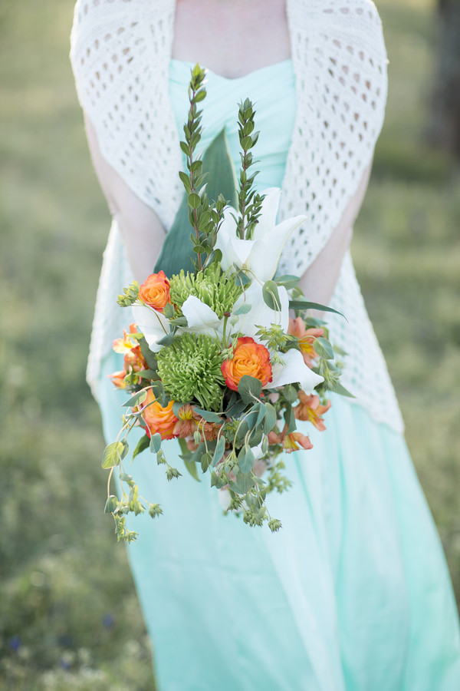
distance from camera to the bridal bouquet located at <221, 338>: 103.6 centimeters
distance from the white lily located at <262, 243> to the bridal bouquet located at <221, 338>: 11.9 centimeters
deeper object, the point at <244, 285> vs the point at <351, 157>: the point at <351, 157>
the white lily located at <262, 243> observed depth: 100.9 centimeters
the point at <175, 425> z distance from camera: 103.6 centimeters
